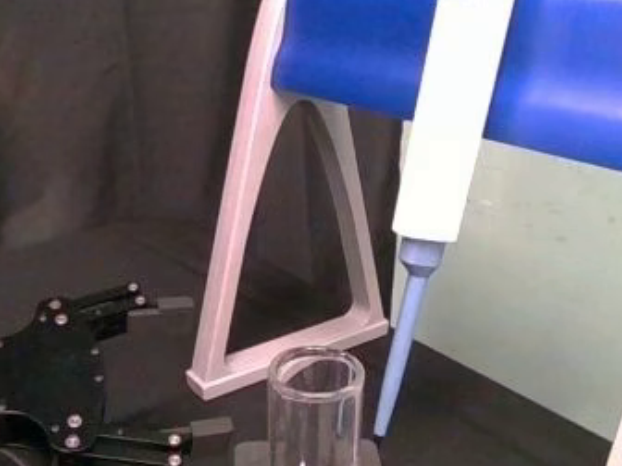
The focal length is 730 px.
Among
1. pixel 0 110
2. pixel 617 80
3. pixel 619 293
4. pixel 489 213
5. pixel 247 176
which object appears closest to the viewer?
pixel 617 80

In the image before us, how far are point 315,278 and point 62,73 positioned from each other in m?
0.41

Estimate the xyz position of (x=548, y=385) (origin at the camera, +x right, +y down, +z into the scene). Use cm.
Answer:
(27.3, 17.6, 86.6)

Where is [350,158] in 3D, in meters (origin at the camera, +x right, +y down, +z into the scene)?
(0.026, -0.051, 0.501)

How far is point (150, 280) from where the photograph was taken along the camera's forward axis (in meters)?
0.66

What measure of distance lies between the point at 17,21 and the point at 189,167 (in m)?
0.24

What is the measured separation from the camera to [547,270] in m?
0.82

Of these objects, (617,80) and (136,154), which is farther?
(136,154)

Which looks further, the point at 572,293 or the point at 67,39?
the point at 572,293

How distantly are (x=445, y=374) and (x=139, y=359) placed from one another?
0.22 m

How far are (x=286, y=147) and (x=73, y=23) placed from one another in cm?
28.1

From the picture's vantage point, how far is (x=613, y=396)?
0.80m

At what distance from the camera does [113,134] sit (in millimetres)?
749

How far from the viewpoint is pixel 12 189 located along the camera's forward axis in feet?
2.33

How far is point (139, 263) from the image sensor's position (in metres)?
0.69

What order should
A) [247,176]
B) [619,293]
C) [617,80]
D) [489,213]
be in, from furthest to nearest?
[489,213]
[619,293]
[247,176]
[617,80]

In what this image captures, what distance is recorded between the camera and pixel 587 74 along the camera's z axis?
0.29 metres

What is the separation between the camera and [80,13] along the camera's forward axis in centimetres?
68.7

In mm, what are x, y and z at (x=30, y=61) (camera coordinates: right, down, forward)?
(-269, -164, 677)

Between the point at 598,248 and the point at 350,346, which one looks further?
the point at 598,248

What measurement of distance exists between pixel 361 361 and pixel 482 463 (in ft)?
0.42

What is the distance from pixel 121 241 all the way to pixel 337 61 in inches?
16.18

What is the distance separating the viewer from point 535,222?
81.7 cm
